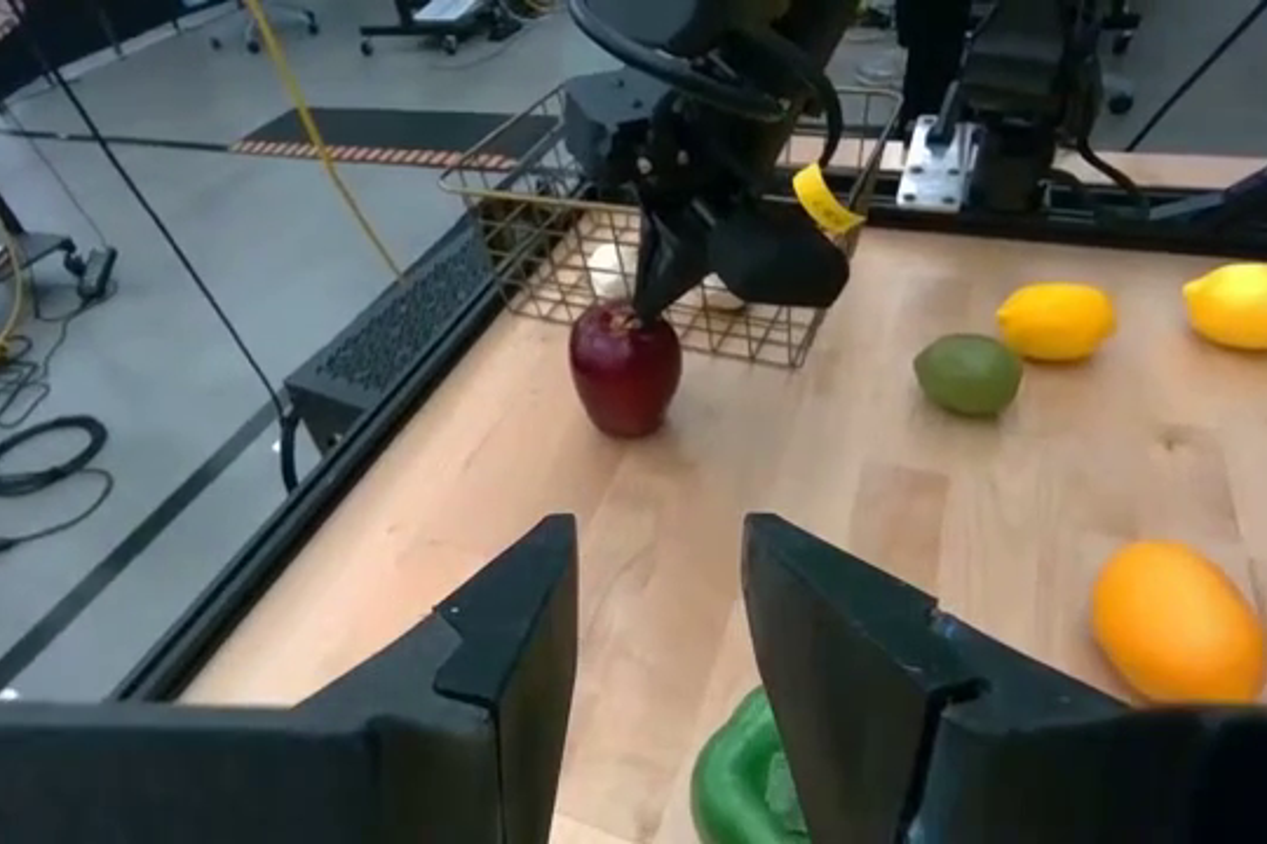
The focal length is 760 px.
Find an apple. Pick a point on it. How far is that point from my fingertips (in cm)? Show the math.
Where the fingertips would meet: at (663, 562), depth ≈ 11.0 cm
Apple: at (625, 373), depth ≈ 45.1 cm
Forward = object depth - fingertip depth = 45.1 - 11.0 = 34.1 cm
Right of the fingertips ≈ 0.9 cm
Down from the fingertips ≈ -5.2 cm
Straight-line distance = √(forward² + right² + down²) = √(34.1² + 0.9² + (-5.2)²) = 34.5 cm
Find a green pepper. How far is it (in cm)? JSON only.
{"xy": [740, 774], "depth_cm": 26.1}
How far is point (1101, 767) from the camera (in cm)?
4.1
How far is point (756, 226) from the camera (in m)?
0.34
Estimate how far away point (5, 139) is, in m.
3.72
